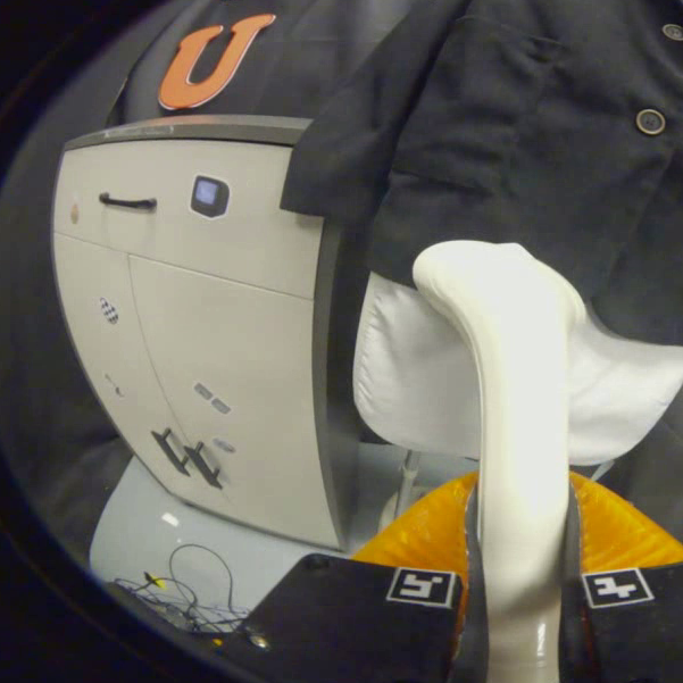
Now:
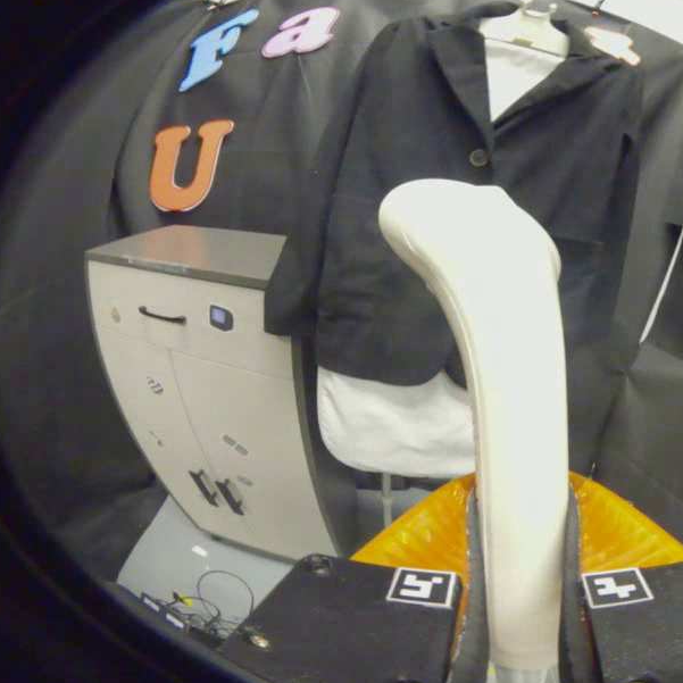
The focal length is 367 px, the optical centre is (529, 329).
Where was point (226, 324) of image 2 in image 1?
[217, 205]
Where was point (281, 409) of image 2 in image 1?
[286, 348]
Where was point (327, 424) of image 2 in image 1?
[368, 374]
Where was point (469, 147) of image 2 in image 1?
[662, 20]
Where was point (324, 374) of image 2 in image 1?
[380, 288]
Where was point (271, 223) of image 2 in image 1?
[296, 112]
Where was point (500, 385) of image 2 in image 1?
moved
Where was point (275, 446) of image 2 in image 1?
[271, 401]
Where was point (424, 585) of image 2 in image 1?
on the gripper
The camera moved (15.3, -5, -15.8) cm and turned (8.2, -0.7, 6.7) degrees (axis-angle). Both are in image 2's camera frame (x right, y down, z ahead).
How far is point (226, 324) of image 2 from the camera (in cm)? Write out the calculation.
Same point in image 1: (217, 205)
Lens distortion: too large to triangulate
Depth ≈ 37.8 cm
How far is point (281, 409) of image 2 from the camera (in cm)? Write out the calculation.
Same point in image 1: (286, 348)
Lens distortion: too large to triangulate
Depth ≈ 45.4 cm
